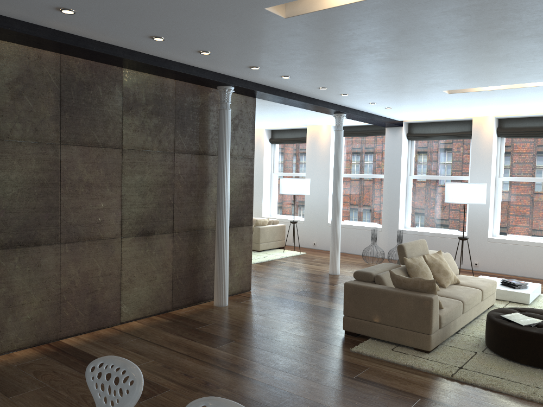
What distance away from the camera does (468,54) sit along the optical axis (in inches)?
187

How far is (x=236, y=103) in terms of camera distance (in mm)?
6832

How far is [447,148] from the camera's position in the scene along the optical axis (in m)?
10.1

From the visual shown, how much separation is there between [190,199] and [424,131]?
20.1 ft

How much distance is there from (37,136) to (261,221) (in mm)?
6874

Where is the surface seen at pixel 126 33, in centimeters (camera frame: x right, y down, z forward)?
(-131, -154, 438)

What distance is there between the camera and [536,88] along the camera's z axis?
20.8 ft

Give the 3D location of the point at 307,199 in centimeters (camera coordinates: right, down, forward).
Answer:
(88, -9, 1191)

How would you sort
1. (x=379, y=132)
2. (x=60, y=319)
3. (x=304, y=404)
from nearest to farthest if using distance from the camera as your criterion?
(x=304, y=404) < (x=60, y=319) < (x=379, y=132)

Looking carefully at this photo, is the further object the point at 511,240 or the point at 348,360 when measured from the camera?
the point at 511,240

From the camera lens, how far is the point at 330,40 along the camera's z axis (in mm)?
4422

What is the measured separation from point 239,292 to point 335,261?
2.30 m

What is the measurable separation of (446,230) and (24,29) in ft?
28.3

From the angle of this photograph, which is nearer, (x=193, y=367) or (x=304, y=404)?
(x=304, y=404)

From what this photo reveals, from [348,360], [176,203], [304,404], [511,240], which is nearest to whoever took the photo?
[304,404]

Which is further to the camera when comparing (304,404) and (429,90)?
(429,90)

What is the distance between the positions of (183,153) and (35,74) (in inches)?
78.0

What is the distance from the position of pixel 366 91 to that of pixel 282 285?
3261 millimetres

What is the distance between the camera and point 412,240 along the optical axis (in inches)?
404

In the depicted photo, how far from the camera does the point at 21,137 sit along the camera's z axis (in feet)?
14.9

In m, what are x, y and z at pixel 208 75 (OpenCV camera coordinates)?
(-0.75, -1.55, 5.80)

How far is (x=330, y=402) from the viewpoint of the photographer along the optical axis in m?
3.72

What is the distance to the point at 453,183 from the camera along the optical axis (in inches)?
335
